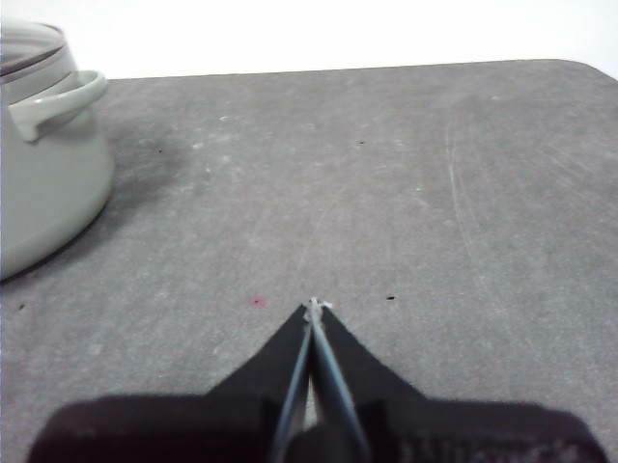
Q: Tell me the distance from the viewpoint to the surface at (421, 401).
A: 5.8 cm
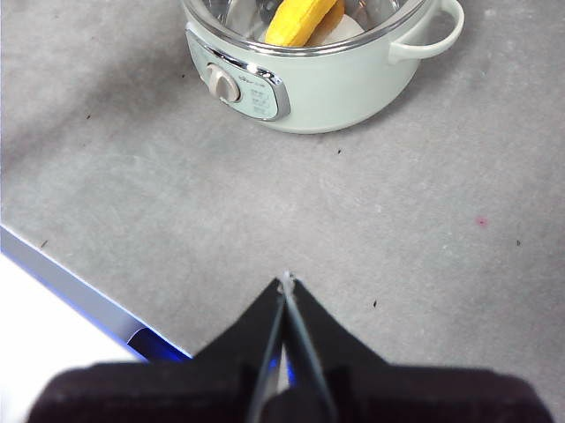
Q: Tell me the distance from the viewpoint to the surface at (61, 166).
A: 46.0 cm
